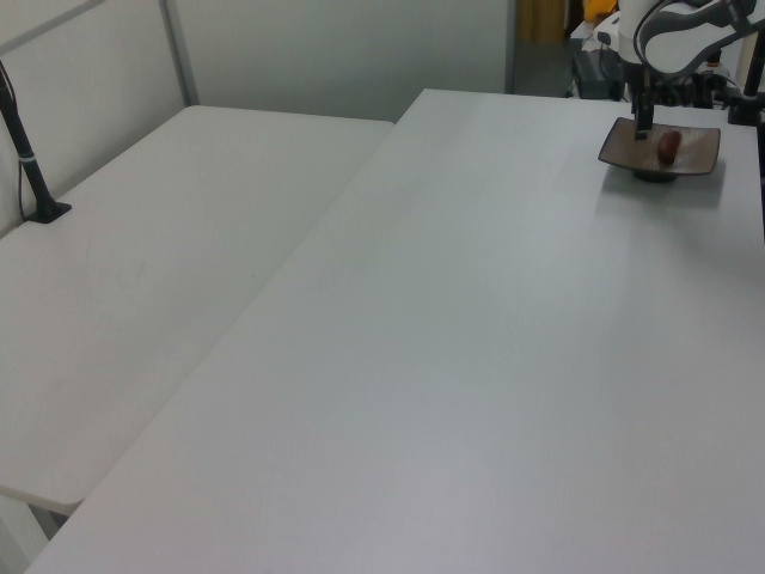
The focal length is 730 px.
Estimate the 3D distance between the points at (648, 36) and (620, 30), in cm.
13.5
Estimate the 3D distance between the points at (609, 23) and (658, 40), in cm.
21.5
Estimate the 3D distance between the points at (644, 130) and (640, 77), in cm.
12.1
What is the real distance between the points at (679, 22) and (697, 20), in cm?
2.7
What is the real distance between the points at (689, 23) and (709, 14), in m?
0.03
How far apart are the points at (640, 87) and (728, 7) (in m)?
0.29
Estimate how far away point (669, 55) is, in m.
1.07
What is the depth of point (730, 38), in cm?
101.8
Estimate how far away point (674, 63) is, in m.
1.08
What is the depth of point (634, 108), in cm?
132.2
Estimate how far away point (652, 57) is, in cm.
109.6
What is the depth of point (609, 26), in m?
1.26
